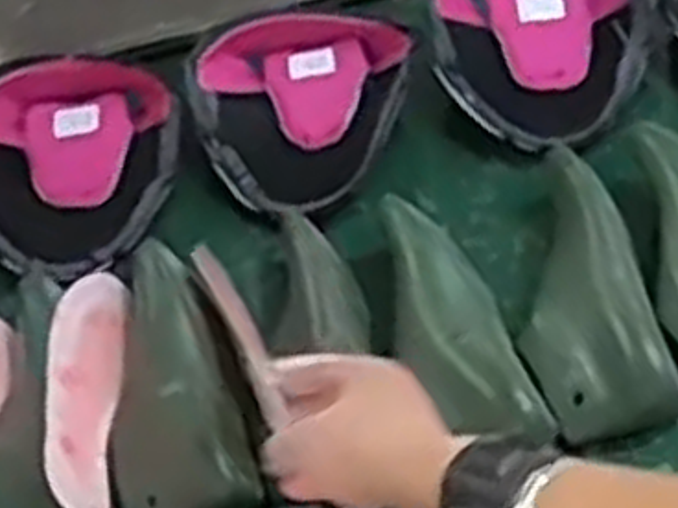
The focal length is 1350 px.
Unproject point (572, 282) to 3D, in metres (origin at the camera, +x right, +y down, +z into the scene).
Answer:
(0.140, 0.017, 0.801)

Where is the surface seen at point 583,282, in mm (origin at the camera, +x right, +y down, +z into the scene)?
(146, 17, 797)

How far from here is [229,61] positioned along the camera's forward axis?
3.361 ft

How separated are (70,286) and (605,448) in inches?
14.46

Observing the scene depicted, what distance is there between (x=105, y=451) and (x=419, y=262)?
0.220 m

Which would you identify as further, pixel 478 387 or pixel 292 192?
pixel 292 192

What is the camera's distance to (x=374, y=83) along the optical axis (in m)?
1.023

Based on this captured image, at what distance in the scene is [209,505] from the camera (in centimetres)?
77.7

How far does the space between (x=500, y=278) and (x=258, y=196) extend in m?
0.196

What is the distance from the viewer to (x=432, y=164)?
971 mm

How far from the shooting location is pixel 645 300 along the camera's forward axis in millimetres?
785

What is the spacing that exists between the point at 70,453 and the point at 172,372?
3.00 inches

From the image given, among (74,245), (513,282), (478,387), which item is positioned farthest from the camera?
(74,245)

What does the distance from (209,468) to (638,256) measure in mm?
286

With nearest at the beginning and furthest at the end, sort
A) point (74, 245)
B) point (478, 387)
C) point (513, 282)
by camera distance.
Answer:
point (478, 387), point (513, 282), point (74, 245)

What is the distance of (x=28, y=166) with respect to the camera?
1.037 m

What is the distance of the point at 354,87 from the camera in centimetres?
101.9

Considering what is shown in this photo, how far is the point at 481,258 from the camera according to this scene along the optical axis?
89.2cm

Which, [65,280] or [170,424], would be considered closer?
[170,424]

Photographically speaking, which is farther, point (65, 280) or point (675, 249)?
point (65, 280)

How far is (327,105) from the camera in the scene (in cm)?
101.6

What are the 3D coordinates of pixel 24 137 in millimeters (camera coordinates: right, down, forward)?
(-234, -88, 1050)

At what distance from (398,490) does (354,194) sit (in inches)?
17.42
